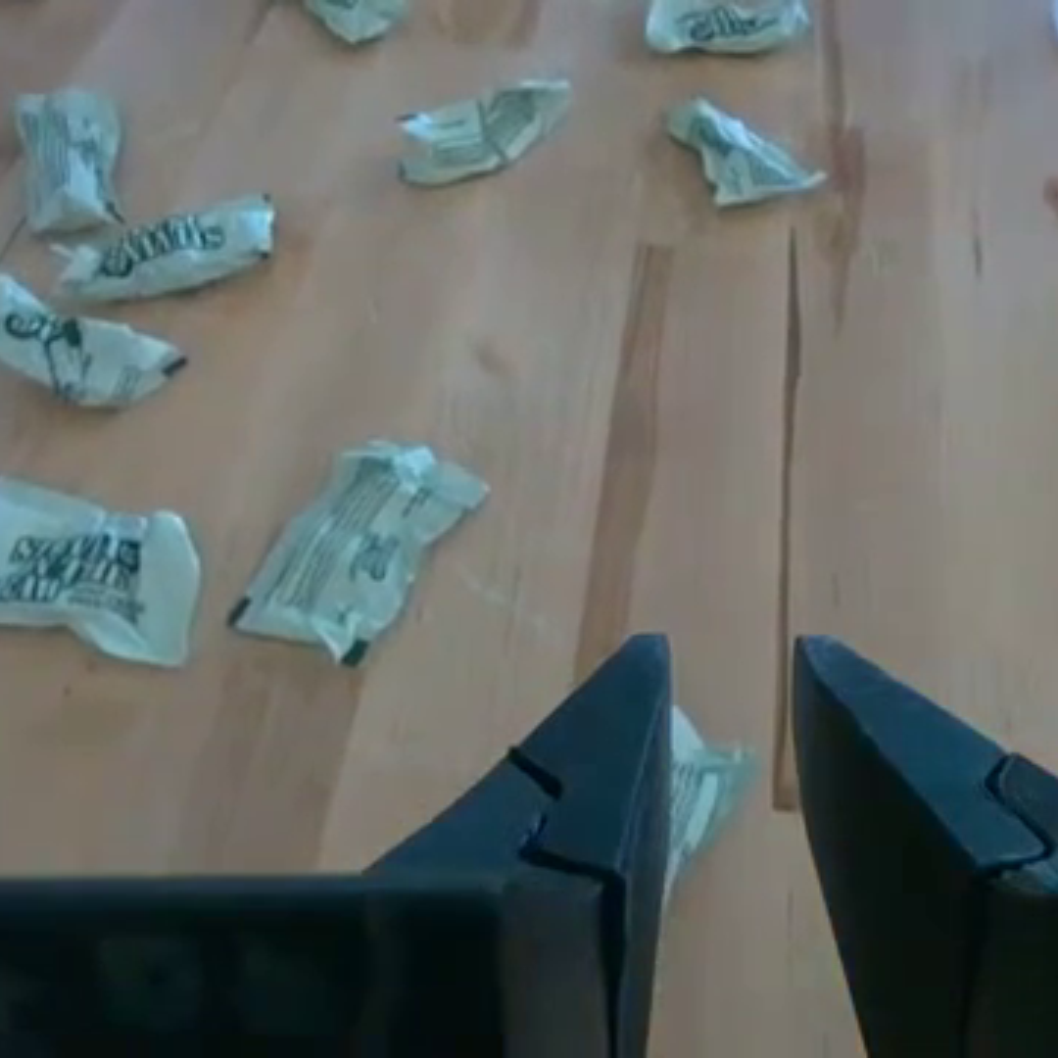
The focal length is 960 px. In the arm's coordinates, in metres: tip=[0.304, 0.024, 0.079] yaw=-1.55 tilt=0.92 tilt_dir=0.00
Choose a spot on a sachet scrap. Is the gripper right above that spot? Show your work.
Sachet scrap: at (703, 792)
Where the gripper would land: (697, 866)
Error right in the image: about 0.001 m
Error up in the image: about 0.015 m
Image right, in the arm's axes = (cos(yaw), sin(yaw)) = (cos(-1.55), sin(-1.55)) = (0.021, -1.000)
Image up, in the arm's axes = (-sin(yaw), cos(yaw)) = (1.000, 0.021)
Move = error right * image right + error up * image up = 0.001 * (0.021, -1.000) + 0.015 * (1.000, 0.021) = (0.015, -0.001) m
New position = tip + move = (0.304, 0.024) + (0.015, -0.001) = (0.319, 0.023) m
Length of the move = sqrt(0.015^2 + (-0.001)^2) = 0.015 m
Lined up (within 0.02 m)? 0.015 < 0.02, so yes
